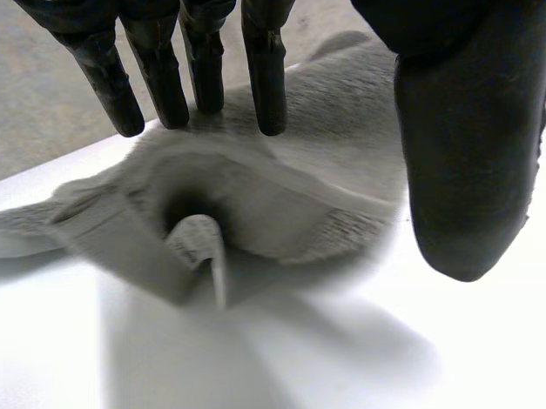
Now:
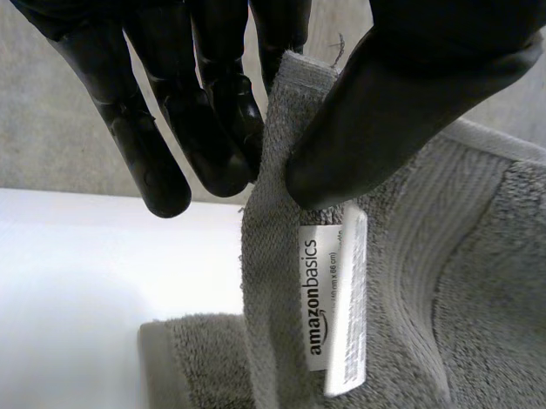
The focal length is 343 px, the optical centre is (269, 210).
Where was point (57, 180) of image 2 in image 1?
[8, 169]
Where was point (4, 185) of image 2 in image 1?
out of view
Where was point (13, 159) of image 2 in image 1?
out of view
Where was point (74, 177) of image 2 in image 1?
[22, 161]
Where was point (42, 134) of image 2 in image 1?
out of view
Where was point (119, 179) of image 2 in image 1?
[66, 149]
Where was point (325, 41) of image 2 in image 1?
out of view
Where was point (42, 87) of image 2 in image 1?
out of view
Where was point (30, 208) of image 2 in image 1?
out of view
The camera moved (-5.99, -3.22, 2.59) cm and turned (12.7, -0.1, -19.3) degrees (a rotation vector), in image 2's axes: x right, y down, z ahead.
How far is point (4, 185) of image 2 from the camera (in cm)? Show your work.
In image 1: out of view, so can't triangulate
Depth ≈ 51.0 cm
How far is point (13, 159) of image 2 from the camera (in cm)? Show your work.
In image 1: out of view, so can't triangulate
Depth ≈ 50.5 cm
